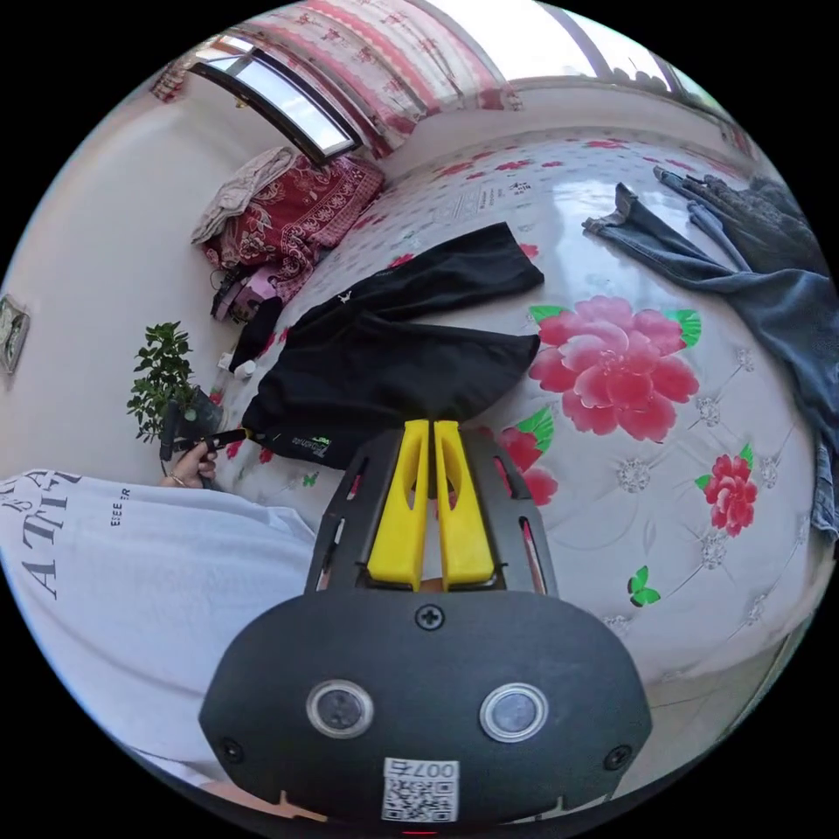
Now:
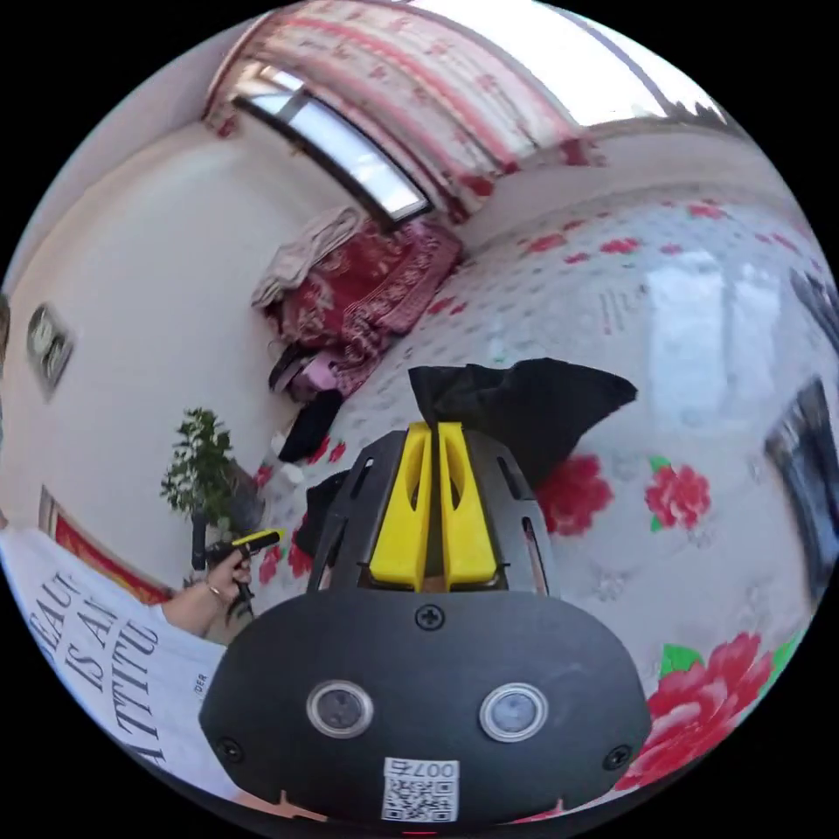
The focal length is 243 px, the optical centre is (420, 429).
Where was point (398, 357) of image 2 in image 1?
[328, 266]
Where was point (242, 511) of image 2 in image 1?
[202, 410]
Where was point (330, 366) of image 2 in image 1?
[269, 280]
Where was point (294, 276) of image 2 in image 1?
[238, 205]
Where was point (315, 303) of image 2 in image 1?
[256, 225]
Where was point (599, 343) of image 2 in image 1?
[476, 214]
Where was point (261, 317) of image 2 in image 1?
[201, 252]
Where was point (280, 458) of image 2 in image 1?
[232, 367]
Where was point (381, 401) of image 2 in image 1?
[319, 289]
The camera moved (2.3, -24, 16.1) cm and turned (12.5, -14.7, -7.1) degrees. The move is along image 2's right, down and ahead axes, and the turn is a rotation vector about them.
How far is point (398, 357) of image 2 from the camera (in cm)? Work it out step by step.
Match in image 1: (328, 266)
Lens distortion: too large to triangulate
Depth by eye ≈ 80.0 cm
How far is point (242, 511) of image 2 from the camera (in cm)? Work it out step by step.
Match in image 1: (202, 410)
Lens distortion: too large to triangulate
Depth by eye ≈ 61.2 cm
